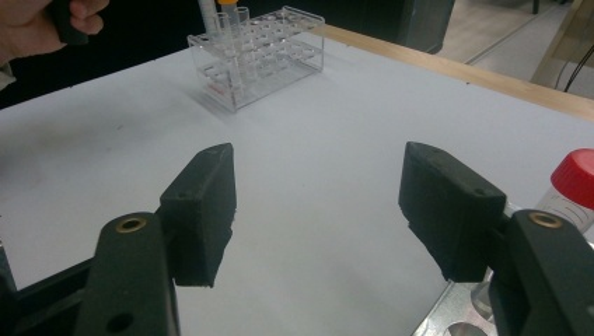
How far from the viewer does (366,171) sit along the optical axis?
288mm

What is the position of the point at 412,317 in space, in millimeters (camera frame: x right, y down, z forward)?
(73, 94, 191)

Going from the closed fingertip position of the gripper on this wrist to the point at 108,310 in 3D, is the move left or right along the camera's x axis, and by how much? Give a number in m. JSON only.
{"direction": "left", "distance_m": 0.039}

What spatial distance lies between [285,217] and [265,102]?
18.1 cm

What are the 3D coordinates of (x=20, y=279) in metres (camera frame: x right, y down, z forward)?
(-0.199, 0.080, 0.218)

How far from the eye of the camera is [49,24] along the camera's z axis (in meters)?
0.28

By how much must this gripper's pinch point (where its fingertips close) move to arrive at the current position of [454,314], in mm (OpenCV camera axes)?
(55, 53, 10)

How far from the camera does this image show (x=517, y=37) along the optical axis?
2.26 meters

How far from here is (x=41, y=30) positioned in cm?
27.2

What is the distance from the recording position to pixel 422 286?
20.6 centimetres

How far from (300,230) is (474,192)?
0.590 feet

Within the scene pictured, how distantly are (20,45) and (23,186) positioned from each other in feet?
0.42

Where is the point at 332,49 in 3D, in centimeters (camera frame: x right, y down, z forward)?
(5.9, -19.4, 49.8)

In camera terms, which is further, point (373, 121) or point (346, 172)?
point (373, 121)

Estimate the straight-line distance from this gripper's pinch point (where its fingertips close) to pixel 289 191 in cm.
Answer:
16.2

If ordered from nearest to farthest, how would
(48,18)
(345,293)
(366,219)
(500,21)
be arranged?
(345,293) → (366,219) → (48,18) → (500,21)

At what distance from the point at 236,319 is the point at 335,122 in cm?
23.0

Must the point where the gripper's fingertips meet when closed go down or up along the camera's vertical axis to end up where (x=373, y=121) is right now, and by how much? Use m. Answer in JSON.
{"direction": "up", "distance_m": 0.060}

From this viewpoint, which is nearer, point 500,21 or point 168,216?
point 168,216

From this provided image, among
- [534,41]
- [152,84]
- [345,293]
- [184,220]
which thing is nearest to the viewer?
[184,220]

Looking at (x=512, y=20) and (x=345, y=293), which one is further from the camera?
(x=512, y=20)

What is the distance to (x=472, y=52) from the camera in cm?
209.3

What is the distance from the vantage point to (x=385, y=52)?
0.52 meters

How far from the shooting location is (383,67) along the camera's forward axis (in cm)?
44.5

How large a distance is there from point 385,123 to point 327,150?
0.08 meters

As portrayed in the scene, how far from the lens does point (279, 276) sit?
0.21 m

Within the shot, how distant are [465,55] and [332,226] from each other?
228.3cm
